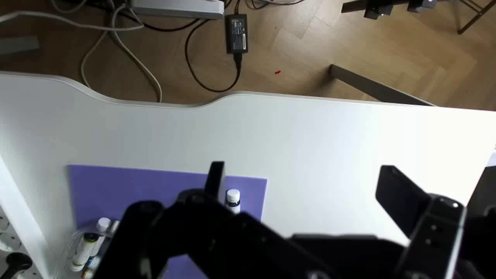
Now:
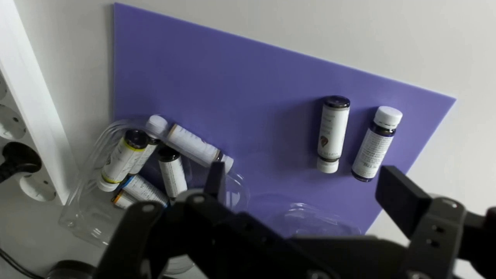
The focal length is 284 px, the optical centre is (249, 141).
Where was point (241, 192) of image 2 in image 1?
hidden
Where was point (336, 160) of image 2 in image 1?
hidden
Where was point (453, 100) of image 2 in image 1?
[266, 179]
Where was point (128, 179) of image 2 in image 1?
[90, 260]
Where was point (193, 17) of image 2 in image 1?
[115, 164]
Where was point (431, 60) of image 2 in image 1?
[246, 163]
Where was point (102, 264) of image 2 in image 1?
on the gripper
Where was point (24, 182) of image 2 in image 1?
[19, 276]
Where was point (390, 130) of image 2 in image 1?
[236, 202]
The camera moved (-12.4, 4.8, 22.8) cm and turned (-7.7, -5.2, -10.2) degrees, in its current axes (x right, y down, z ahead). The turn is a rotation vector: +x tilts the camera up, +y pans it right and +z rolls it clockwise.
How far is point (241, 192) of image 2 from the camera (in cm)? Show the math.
Same point in image 1: hidden, so can't triangulate
Estimated depth: about 34.3 cm
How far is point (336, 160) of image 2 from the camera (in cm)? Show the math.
Same point in image 1: hidden, so can't triangulate
Estimated depth: about 28.8 cm
